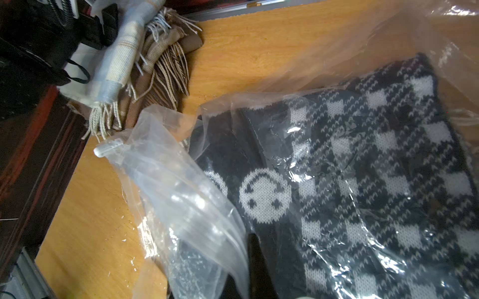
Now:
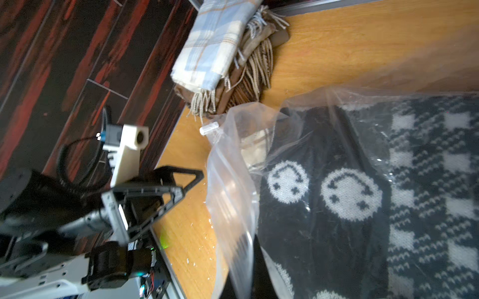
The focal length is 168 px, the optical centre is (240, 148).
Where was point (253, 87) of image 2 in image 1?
[168, 96]
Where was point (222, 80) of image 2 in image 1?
[124, 89]
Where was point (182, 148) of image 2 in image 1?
[94, 177]
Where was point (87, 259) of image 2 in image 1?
out of view
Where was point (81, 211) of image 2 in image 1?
out of view
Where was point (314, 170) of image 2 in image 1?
[230, 177]
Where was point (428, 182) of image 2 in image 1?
[323, 168]
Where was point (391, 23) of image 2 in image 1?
[285, 28]
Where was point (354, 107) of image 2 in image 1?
[259, 105]
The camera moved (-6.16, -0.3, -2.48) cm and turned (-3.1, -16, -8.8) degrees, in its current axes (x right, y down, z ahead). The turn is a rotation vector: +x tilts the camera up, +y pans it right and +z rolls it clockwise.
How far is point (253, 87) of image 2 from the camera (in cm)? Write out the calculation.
Match in image 1: (168, 96)
Lens distortion: small
Without the rotation = (168, 96) rotated by (3.1, 16, 8.8) degrees = (227, 83)
Shift in x = 227 - 253 = -26 px
Pixels from centre = 227 - 240 = -13 px
Depth = (focal length · move right - pixels from centre · move ahead) / shift = (168 · (-6.16) - (-13) · (-2.48)) / (-26) = (-1034.88 - 32.24) / (-26) = -1067.12 / (-26) = 41.0 cm
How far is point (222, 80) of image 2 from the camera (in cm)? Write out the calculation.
Match in image 1: (124, 89)
Lens distortion: small
Without the rotation = (124, 89) rotated by (3.1, 16, 8.8) degrees = (191, 75)
Shift in x = 191 - 222 = -31 px
Pixels from centre = 191 - 240 = -49 px
Depth = (focal length · move right - pixels from centre · move ahead) / shift = (168 · (-6.16) - (-49) · (-2.48)) / (-31) = (-1034.88 - 121.52) / (-31) = -1156.4 / (-31) = 37.3 cm
